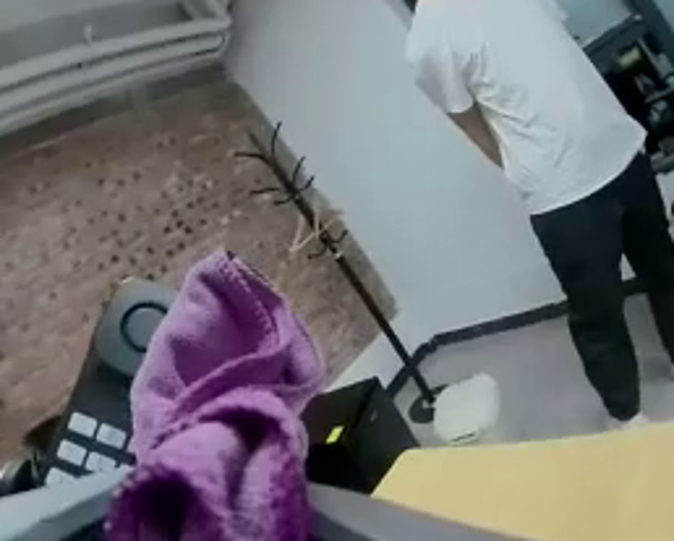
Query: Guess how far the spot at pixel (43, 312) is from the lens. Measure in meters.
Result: 1.421m.
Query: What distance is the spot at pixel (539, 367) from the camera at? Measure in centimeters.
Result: 201.8cm.
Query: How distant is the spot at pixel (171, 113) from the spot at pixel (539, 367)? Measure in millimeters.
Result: 2523mm.
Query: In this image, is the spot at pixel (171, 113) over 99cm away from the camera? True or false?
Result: True.
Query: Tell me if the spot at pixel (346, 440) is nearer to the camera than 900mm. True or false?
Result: False.
